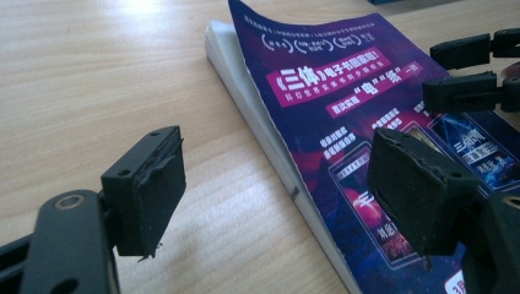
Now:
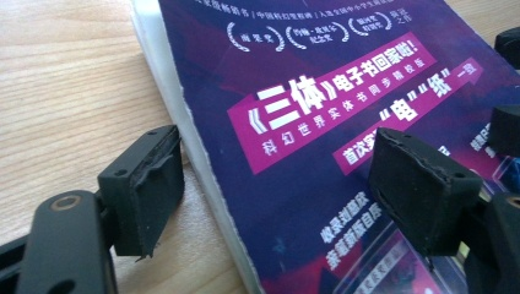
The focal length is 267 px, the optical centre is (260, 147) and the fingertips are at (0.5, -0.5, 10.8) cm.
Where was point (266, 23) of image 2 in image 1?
[282, 37]
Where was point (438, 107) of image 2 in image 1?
[392, 88]
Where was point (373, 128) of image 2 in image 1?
[350, 96]
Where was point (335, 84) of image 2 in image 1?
[325, 72]
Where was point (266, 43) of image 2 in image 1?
[283, 47]
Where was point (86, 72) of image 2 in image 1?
[174, 66]
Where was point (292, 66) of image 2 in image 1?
[299, 61]
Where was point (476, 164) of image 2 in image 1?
[417, 119]
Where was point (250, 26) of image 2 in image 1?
[274, 37]
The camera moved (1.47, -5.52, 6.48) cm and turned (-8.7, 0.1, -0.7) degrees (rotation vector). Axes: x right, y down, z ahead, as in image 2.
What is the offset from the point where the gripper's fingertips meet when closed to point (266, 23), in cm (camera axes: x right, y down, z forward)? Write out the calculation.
In image 1: (282, 37)
Lens distortion: small
With the camera's turn undone = (282, 37) rotated by (8.7, -0.1, 0.7) degrees = (285, -14)
Shift in y = -14 - 23 = -37 px
Pixels from centre = -14 - 147 = -161 px
Depth = (focal length * move down - pixels from centre * move ahead) / shift = (267 * (-5.52) - (-161) * 6.48) / (-37) = (-1473.84 - (-1043.28)) / (-37) = -430.56 / (-37) = 11.6 cm
Right of the camera = (x - centre x) * depth / focal length = (266 - 260) * 11.6 / 267 = 0.3 cm
Down from the camera = (y - centre y) * depth / focal length = (23 - 147) * 11.6 / 267 = -5.4 cm
Offset = (right, down, depth) - fingertips = (0.3, -5.4, 11.6) - (0.5, -0.5, 10.8) = (-0.2, -4.9, 0.8) cm
Between the fingers? no
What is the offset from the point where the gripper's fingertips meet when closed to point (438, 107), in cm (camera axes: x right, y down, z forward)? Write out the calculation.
In image 1: (392, 88)
Lens distortion: small
With the camera's turn undone = (392, 88) rotated by (8.7, -0.1, 0.7) degrees = (399, 45)
Shift in y = 45 - 107 = -62 px
Pixels from centre = 45 - 147 = -102 px
Depth = (focal length * move down - pixels from centre * move ahead) / shift = (267 * (-5.52) - (-102) * 6.48) / (-62) = (-1473.84 - (-660.96)) / (-62) = -812.88 / (-62) = 13.1 cm
Right of the camera = (x - centre x) * depth / focal length = (438 - 260) * 13.1 / 267 = 8.7 cm
Down from the camera = (y - centre y) * depth / focal length = (107 - 147) * 13.1 / 267 = -2.0 cm
Offset = (right, down, depth) - fingertips = (8.7, -2.0, 13.1) - (0.5, -0.5, 10.8) = (8.2, -1.5, 2.3) cm
Between the fingers? no
